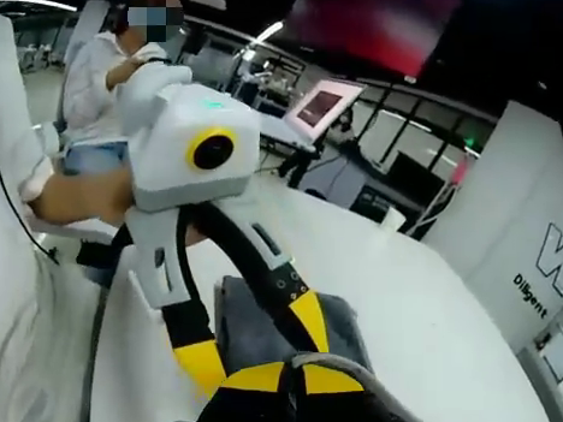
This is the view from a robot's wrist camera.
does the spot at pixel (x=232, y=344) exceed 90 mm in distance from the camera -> Yep
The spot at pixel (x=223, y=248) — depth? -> 178 mm
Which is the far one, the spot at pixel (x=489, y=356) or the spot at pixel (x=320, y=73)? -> The spot at pixel (x=320, y=73)
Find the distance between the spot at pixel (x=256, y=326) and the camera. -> 256 mm
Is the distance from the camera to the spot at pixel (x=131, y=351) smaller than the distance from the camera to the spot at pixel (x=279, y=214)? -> Yep
